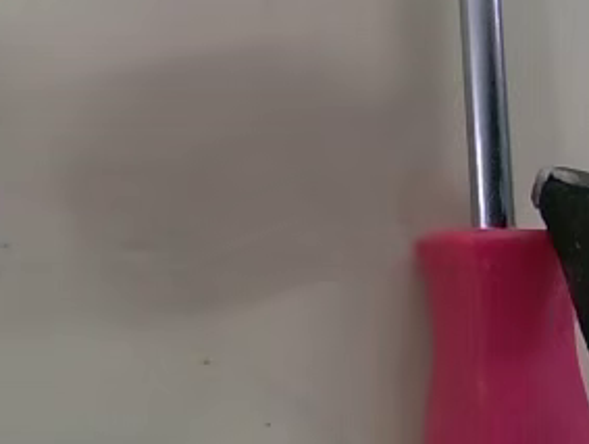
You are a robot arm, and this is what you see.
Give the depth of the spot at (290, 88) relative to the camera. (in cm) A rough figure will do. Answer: about 12cm
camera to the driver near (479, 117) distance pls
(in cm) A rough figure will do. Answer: about 12cm
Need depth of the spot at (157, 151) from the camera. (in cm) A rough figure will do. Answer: about 11cm
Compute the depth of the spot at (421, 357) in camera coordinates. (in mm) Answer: about 119mm
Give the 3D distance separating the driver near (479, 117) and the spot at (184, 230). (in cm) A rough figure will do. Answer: about 4cm
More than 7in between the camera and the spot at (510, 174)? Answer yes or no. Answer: no
